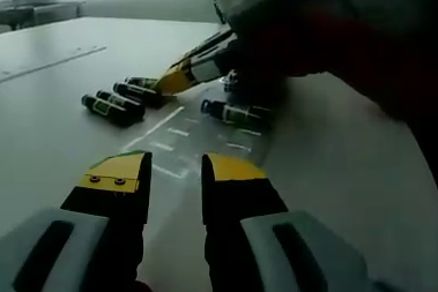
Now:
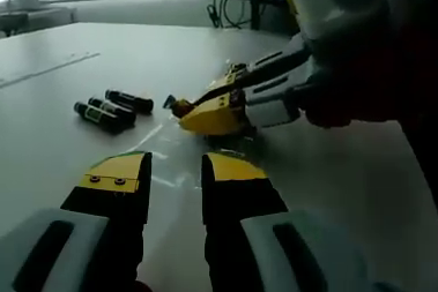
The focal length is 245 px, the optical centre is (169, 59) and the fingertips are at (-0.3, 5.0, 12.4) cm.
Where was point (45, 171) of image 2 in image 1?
[51, 164]
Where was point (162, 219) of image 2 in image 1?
[164, 210]
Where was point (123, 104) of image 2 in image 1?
[131, 97]
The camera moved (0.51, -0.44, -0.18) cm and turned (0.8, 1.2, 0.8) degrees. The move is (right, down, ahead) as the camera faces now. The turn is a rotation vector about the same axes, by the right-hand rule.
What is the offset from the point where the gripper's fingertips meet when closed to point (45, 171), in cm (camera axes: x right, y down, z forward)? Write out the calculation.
In image 1: (51, 164)
Lens distortion: too large to triangulate
Estimated depth ≈ 20.8 cm
Right of the camera ≈ -12.6 cm
Down from the camera ≈ 11.4 cm
Offset = (right, down, depth) - fingertips = (-12.6, 11.4, 20.8) - (-0.3, 5.0, 12.4) = (-12.3, 6.4, 8.4) cm
Between the fingers? no
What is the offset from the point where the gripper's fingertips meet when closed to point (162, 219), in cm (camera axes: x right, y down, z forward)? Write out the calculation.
In image 1: (164, 210)
Lens distortion: too large to triangulate
Estimated depth ≈ 14.8 cm
Right of the camera ≈ -0.5 cm
Down from the camera ≈ 11.5 cm
Offset = (right, down, depth) - fingertips = (-0.5, 11.5, 14.8) - (-0.3, 5.0, 12.4) = (-0.2, 6.5, 2.4) cm
Between the fingers? no
